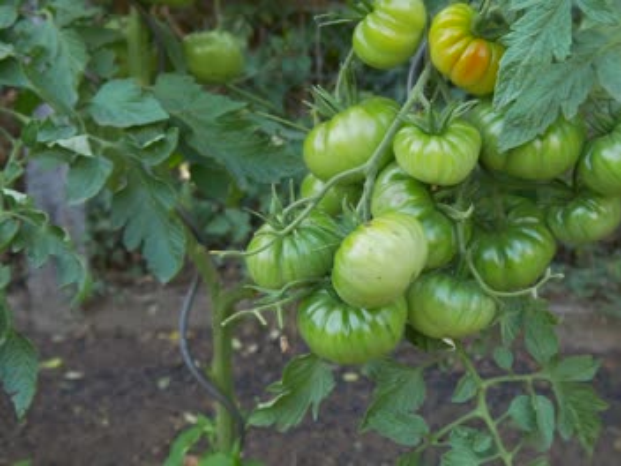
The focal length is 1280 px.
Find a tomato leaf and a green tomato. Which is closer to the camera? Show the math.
Tomato leaf: at (223, 131), depth ~ 103.3 cm
Green tomato: at (530, 152), depth ~ 79.1 cm
Depths: 79.1 < 103.3
Closer to the camera: green tomato
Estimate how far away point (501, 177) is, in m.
0.837
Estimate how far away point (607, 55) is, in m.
0.790
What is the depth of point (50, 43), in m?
1.001
